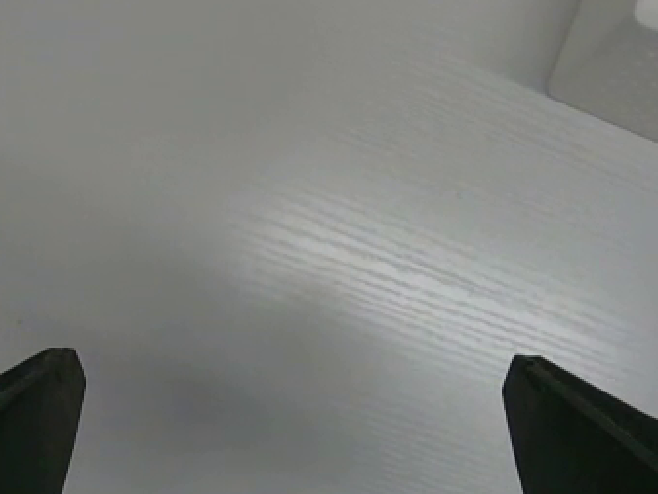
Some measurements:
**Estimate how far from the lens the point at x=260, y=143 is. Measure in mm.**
Maybe 363 millimetres.

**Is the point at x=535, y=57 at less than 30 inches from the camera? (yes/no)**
yes

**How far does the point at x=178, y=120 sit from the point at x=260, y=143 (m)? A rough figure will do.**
Roughly 0.04 metres.

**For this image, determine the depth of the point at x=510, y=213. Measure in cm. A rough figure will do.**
I'd estimate 36 centimetres.

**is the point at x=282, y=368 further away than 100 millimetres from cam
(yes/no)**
yes

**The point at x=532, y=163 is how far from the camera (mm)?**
I'd estimate 365 millimetres.

